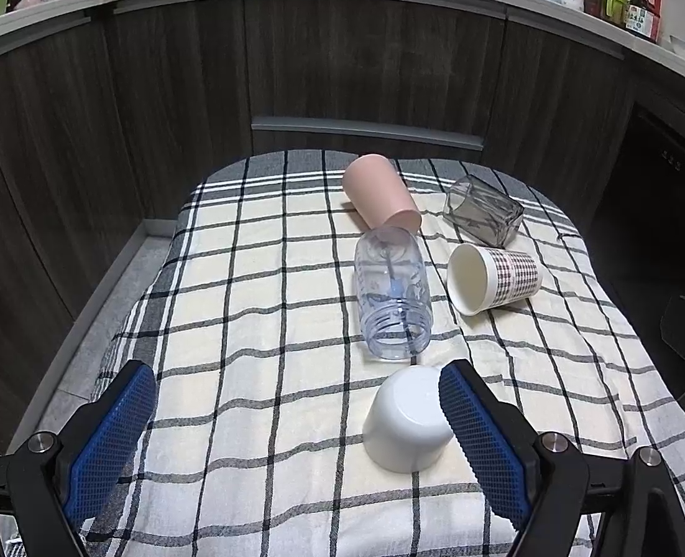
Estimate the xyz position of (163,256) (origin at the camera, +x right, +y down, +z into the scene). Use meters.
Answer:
(-0.568, -0.066, 1.115)

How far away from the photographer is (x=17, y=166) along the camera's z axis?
1.693 ft

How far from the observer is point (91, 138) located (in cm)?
75.0

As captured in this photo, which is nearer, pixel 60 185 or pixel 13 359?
pixel 13 359

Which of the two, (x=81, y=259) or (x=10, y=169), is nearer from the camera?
(x=10, y=169)

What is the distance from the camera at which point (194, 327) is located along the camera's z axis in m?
0.351

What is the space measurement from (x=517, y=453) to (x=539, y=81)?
3.134 feet

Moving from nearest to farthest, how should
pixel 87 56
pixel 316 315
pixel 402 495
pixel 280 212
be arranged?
pixel 402 495, pixel 316 315, pixel 280 212, pixel 87 56

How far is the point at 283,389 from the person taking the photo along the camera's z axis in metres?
0.312

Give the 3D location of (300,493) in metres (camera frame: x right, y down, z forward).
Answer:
(-0.026, 0.158, 0.246)

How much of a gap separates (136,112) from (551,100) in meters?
1.088

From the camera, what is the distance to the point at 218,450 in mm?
259

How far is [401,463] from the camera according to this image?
25.4 centimetres

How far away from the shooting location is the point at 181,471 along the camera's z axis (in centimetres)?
24.1

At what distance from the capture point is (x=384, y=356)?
33.9 centimetres

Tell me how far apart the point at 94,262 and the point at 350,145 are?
0.740 m

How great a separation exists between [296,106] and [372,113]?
0.184 m

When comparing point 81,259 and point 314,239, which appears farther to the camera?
point 81,259

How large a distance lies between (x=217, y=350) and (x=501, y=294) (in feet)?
0.917

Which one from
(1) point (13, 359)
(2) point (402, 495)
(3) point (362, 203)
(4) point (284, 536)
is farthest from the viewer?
(1) point (13, 359)

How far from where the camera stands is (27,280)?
59.4 centimetres

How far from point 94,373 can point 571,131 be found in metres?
1.385

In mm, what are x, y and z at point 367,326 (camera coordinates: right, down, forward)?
(21, 40, 320)
